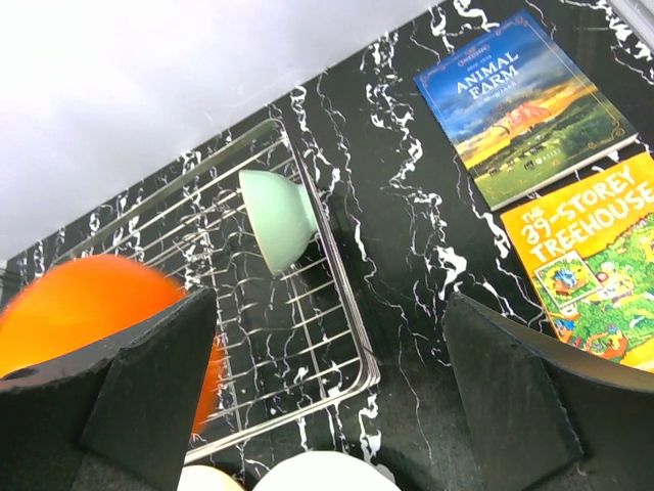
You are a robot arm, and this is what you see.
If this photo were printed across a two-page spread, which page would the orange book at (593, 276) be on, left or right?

Right.

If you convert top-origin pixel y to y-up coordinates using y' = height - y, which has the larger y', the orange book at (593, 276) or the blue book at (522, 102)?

The blue book.

